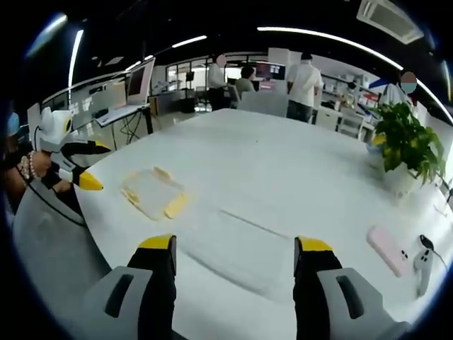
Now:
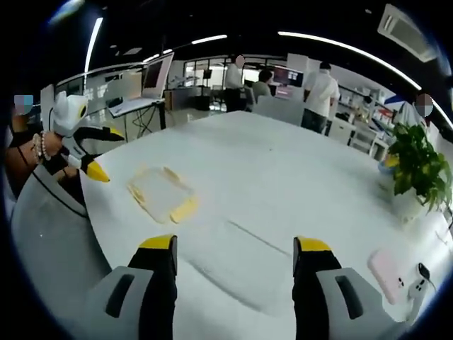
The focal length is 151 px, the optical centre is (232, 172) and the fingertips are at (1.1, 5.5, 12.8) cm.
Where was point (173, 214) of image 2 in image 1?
[166, 210]
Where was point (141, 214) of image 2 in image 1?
[136, 215]
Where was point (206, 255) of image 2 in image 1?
[203, 245]
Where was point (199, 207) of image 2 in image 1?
[191, 201]
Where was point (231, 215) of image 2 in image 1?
[223, 205]
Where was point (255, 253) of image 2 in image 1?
[251, 239]
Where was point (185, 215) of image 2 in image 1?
[178, 209]
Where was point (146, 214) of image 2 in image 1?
[141, 213]
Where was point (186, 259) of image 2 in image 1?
[184, 251]
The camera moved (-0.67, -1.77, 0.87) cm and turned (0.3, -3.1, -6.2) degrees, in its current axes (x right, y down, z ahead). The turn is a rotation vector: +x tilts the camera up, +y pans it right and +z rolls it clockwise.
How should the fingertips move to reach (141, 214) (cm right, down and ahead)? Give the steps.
In image 1: (136, 215)
Lens distortion: too large to triangulate
Estimated depth ≈ 25.2 cm
Right of the camera ≈ -18.2 cm
Down from the camera ≈ 8.5 cm
Offset = (right, down, depth) - fingertips = (-18.2, 8.5, 25.2) - (1.1, 5.5, 12.8) = (-19.3, 3.0, 12.4) cm
If I closed now, would that point be between the fingertips? no
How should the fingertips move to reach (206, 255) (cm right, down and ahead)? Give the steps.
In image 1: (203, 245)
Lens distortion: too large to triangulate
Estimated depth ≈ 20.7 cm
Right of the camera ≈ -4.0 cm
Down from the camera ≈ 12.9 cm
Offset = (right, down, depth) - fingertips = (-4.0, 12.9, 20.7) - (1.1, 5.5, 12.8) = (-5.1, 7.4, 7.9) cm
If I closed now, would that point be between the fingertips? no
